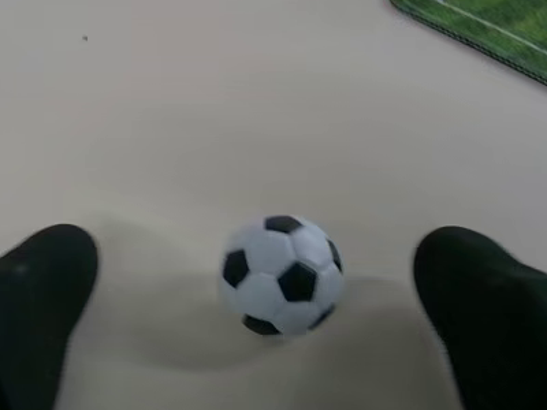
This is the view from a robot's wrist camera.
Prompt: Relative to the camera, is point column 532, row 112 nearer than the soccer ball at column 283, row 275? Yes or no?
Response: no

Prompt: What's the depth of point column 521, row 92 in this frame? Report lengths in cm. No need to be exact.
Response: That's 17 centimeters.

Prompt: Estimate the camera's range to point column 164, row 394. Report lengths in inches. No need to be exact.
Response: I'd say 3 inches.

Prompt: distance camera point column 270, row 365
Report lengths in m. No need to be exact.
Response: Estimated at 0.09 meters.

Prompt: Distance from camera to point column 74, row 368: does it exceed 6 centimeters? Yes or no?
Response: yes

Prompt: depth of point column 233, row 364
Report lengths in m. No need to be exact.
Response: About 0.09 meters.

